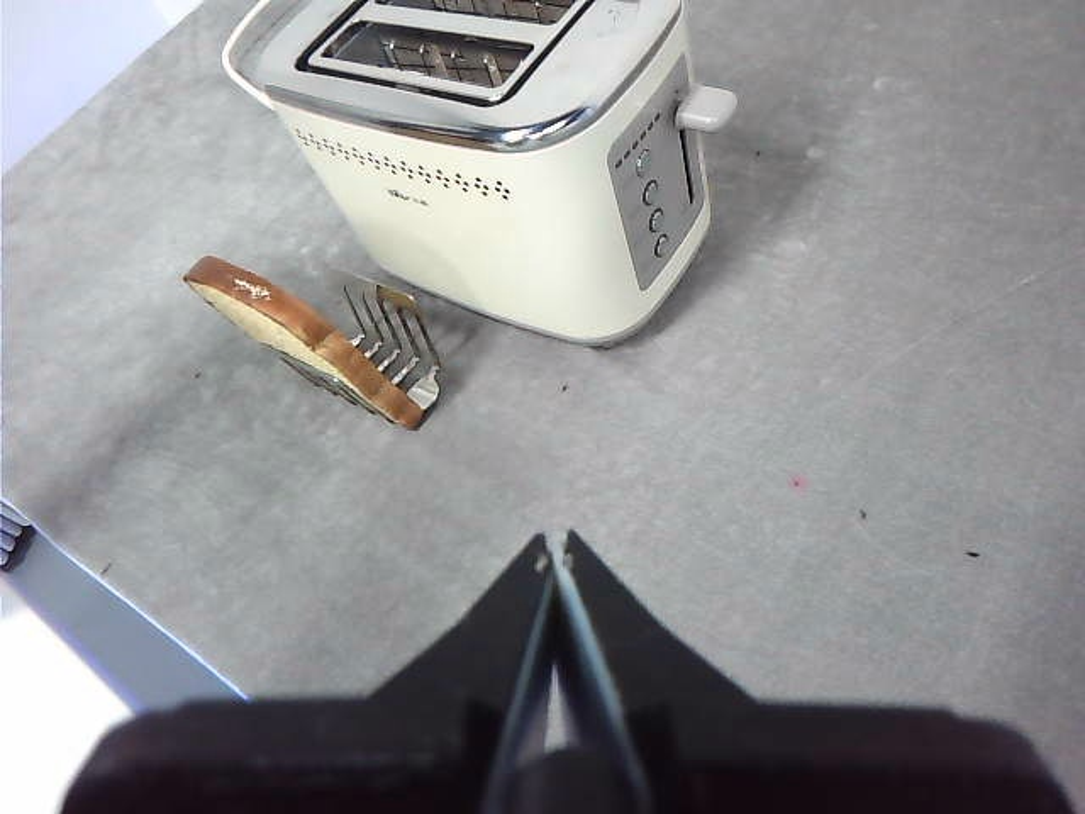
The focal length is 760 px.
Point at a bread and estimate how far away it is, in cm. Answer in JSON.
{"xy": [280, 321], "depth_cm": 40.9}
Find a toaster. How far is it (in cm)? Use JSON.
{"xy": [502, 144], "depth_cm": 36.7}
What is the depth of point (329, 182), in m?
0.50
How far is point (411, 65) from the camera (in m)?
0.45
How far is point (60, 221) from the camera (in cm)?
76.6
